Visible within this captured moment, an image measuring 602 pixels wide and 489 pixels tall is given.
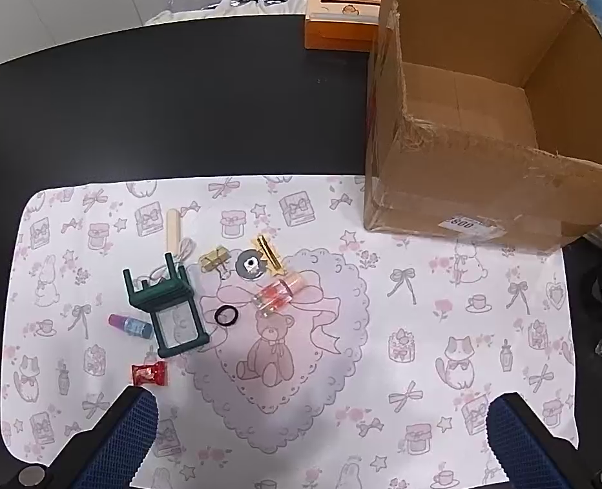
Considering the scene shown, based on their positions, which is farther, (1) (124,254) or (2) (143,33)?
(2) (143,33)

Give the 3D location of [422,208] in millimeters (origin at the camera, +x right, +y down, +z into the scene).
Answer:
(122, -38, 387)

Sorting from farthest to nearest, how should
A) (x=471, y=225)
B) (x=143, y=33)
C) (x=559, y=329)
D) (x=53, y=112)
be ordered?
(x=143, y=33) > (x=53, y=112) > (x=559, y=329) > (x=471, y=225)

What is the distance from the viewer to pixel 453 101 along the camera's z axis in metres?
0.530

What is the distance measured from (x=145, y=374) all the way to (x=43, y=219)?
0.283 metres

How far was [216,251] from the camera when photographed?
46.7cm

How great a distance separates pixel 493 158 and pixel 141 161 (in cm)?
44.2

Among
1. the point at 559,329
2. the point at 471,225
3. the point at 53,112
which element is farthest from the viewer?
the point at 53,112

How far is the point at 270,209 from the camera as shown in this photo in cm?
48.9

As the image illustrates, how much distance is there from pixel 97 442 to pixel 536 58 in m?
0.657

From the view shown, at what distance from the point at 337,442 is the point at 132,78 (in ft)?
2.001

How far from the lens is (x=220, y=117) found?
21.12 inches

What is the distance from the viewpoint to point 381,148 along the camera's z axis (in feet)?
1.192

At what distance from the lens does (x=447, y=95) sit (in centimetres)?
53.3

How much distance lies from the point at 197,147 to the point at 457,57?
1.320 feet

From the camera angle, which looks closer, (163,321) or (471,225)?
(471,225)

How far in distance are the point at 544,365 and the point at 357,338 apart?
250 mm

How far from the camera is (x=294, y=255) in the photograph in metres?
0.470

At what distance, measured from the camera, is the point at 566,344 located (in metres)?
0.427

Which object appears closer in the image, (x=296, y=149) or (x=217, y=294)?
(x=217, y=294)

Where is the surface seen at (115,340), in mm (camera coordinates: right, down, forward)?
(-228, 112, 440)

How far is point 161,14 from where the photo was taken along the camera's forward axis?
3.158 ft

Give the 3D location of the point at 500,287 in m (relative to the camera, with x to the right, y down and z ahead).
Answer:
(0.251, 0.051, 0.454)
